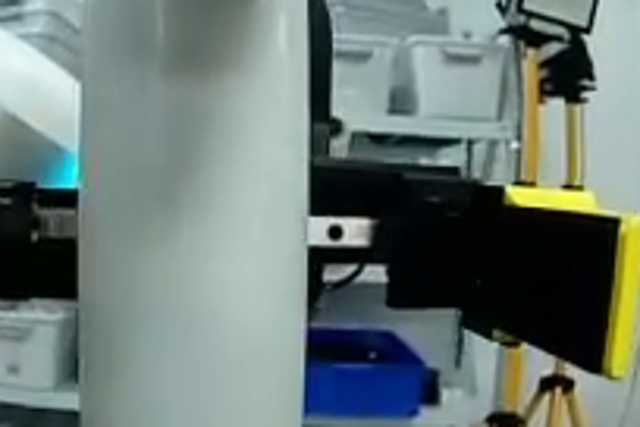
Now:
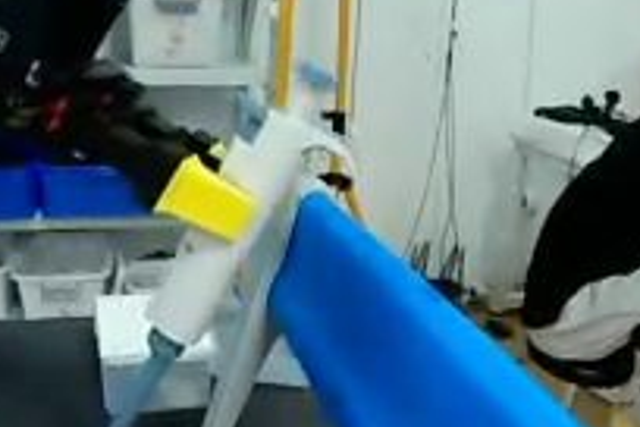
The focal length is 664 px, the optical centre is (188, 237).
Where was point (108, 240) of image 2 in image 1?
out of view
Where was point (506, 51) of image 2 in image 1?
out of view
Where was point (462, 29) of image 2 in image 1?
out of view
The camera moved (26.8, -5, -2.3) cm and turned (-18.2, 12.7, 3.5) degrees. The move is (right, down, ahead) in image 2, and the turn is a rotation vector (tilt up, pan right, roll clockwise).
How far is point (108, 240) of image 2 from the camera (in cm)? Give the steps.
Match in image 1: out of view, so can't triangulate
Estimated depth ≈ 228.2 cm
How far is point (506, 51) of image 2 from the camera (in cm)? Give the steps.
Match in image 1: out of view, so can't triangulate
Estimated depth ≈ 247.0 cm
